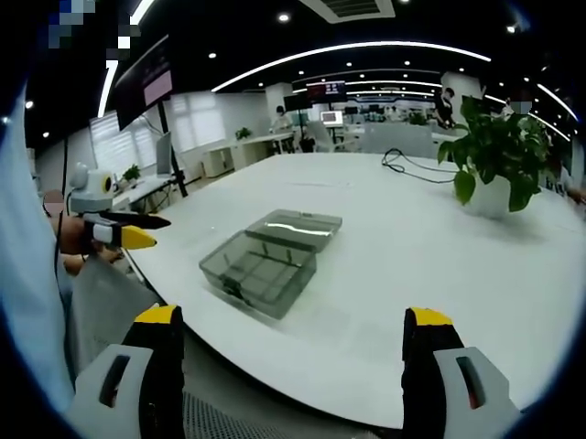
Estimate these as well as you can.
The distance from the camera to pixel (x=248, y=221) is 50.3 centimeters.
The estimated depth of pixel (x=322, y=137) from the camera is 219.5 centimeters.
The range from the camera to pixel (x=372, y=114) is 511.2 centimeters.
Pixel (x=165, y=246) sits 45.7 centimeters from the camera.
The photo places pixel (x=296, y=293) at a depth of 26.0 centimeters.
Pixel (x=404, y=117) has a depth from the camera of 464.6 centimeters.
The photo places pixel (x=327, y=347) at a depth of 19.2 centimeters.
